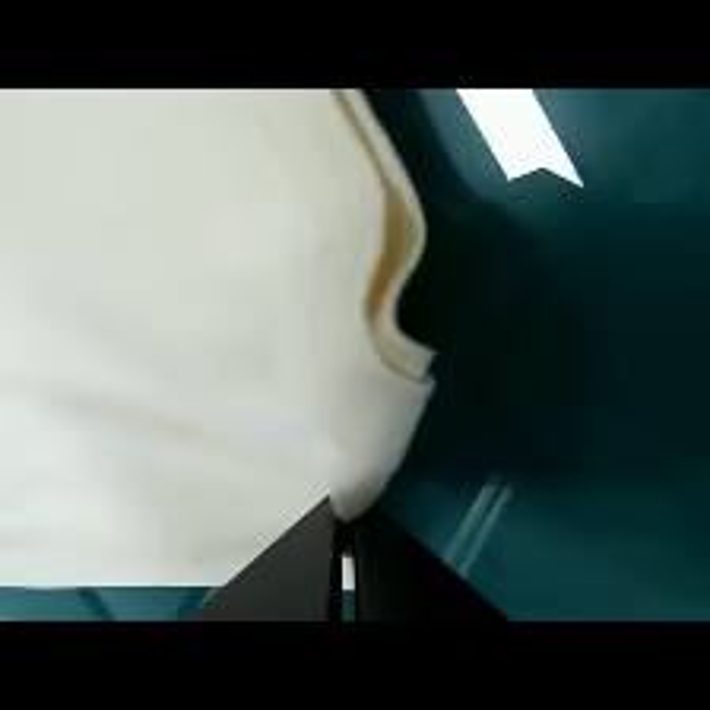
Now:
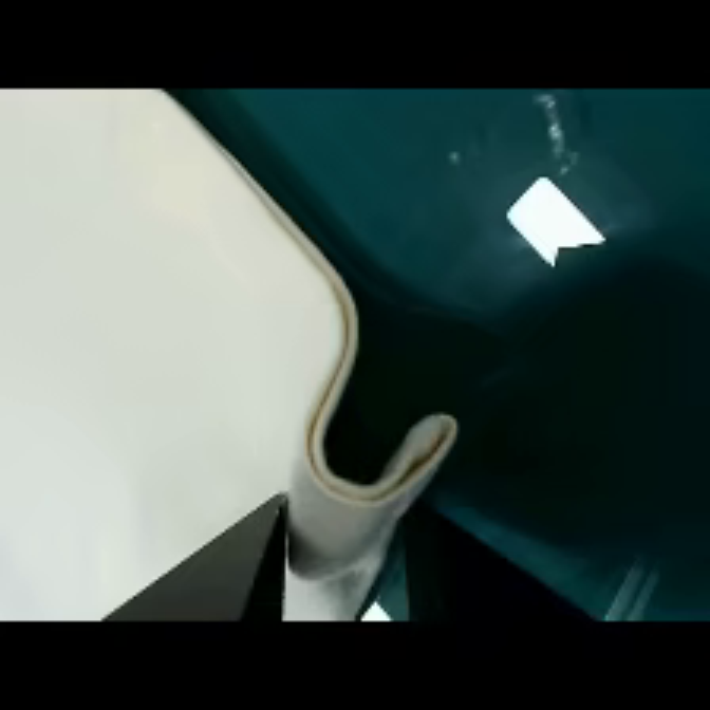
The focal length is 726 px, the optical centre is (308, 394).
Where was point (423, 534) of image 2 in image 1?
on the gripper
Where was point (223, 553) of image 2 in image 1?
on the gripper
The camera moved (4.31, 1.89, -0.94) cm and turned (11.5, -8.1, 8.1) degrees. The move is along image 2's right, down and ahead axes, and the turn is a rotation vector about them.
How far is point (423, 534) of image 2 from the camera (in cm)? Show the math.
Same point in image 1: it moves with the camera, so can't triangulate
Depth ≈ 17.1 cm
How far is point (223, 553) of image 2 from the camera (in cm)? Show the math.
Same point in image 1: it moves with the camera, so can't triangulate
Depth ≈ 15.5 cm
